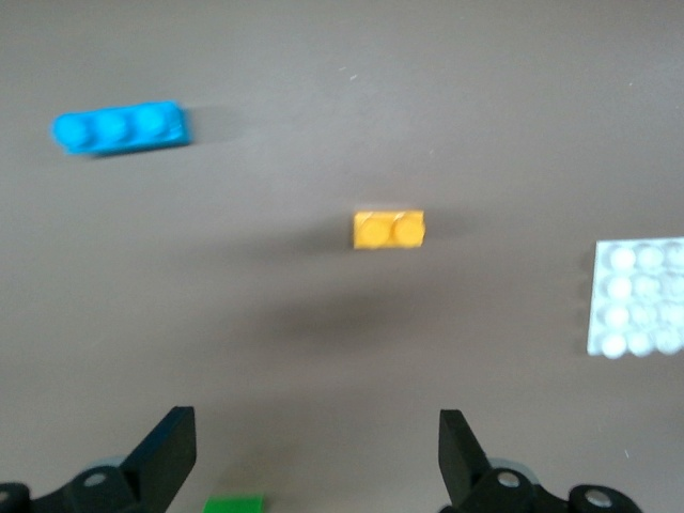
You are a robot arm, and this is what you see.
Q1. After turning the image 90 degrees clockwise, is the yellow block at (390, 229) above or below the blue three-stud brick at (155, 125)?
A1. below

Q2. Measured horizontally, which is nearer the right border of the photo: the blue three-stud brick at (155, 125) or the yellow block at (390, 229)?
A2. the yellow block

